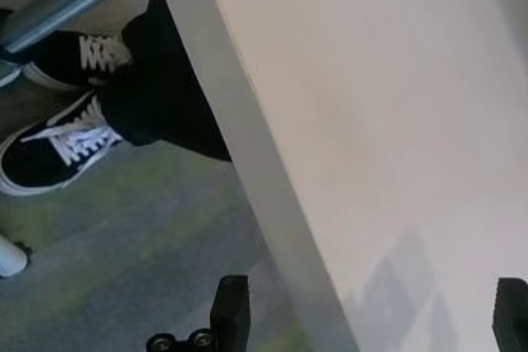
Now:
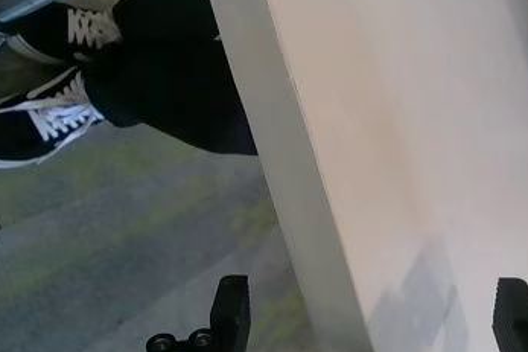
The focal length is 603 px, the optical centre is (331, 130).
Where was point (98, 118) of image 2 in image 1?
[116, 138]
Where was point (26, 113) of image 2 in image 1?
[48, 140]
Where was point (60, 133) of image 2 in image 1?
[81, 156]
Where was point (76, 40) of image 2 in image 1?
[90, 65]
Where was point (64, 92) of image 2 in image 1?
[82, 116]
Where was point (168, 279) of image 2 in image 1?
[199, 291]
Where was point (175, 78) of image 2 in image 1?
[186, 93]
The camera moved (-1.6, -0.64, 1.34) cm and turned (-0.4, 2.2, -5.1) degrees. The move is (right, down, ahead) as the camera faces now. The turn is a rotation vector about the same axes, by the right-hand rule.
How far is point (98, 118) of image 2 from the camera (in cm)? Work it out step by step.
Match in image 1: (116, 138)
Lens distortion: small
Without the rotation = (116, 138) rotated by (0.4, -2.2, 5.1) degrees = (90, 113)
Shift in x = 90 - 98 = -8 px, too small to triangulate
Depth ≈ 93.4 cm
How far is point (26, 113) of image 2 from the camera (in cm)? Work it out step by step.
Match in image 1: (48, 140)
Lens distortion: small
Without the rotation = (48, 140) rotated by (0.4, -2.2, 5.1) degrees = (20, 109)
Shift in x = 20 - 26 = -6 px, too small to triangulate
Depth ≈ 86.5 cm
